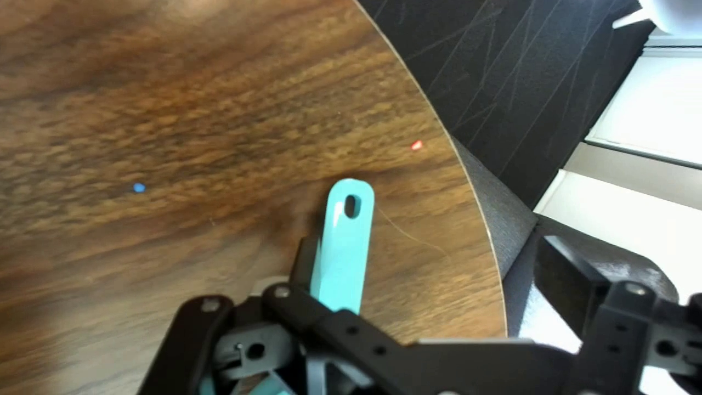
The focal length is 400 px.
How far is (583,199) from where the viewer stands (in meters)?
1.61

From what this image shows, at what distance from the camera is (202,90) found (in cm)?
14.2

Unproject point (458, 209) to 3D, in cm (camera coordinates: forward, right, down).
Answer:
(21.0, 5.5, 0.5)

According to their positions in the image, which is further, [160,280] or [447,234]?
[447,234]

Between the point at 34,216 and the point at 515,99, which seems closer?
the point at 34,216

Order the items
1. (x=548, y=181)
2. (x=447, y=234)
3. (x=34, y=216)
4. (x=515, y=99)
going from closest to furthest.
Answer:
1. (x=34, y=216)
2. (x=447, y=234)
3. (x=515, y=99)
4. (x=548, y=181)

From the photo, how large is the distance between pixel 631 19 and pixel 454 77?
2.628 feet

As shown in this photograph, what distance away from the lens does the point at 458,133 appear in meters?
1.45

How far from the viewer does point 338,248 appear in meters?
0.18

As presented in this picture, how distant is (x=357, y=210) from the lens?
181mm

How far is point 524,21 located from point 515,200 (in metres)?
0.67

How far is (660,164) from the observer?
1466 millimetres

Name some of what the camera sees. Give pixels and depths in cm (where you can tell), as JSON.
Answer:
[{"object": "hair-thin strand", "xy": [408, 236]}, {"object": "red fleck", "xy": [416, 145], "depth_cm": 18.7}, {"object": "blue fleck", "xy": [139, 188], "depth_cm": 14.4}]

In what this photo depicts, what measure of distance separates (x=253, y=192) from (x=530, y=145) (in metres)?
1.63

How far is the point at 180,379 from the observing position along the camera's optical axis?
3.20 inches

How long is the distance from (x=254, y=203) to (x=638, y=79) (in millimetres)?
1978

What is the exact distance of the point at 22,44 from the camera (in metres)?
0.12

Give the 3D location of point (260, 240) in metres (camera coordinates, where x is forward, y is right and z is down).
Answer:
(0.170, -0.040, 0.017)
